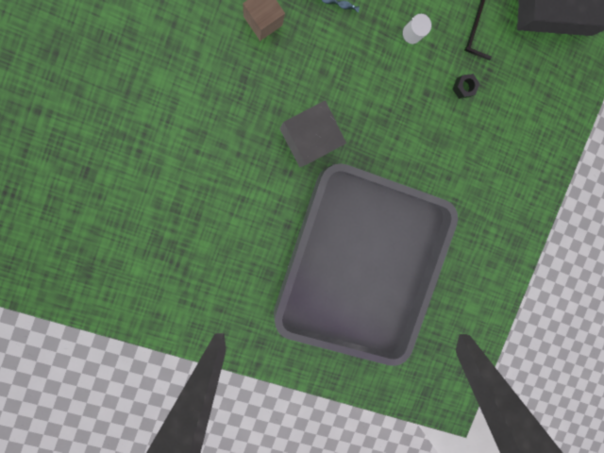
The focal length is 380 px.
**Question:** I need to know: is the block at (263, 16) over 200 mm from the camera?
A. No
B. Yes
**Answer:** B

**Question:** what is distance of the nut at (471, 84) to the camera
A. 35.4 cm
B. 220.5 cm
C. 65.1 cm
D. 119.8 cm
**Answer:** A

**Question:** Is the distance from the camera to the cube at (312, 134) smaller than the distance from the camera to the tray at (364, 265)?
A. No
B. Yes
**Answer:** B

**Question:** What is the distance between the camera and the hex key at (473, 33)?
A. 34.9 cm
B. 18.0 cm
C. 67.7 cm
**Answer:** A

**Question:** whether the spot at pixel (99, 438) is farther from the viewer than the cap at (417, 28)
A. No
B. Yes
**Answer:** B

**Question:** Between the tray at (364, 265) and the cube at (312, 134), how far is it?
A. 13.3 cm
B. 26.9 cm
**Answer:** A

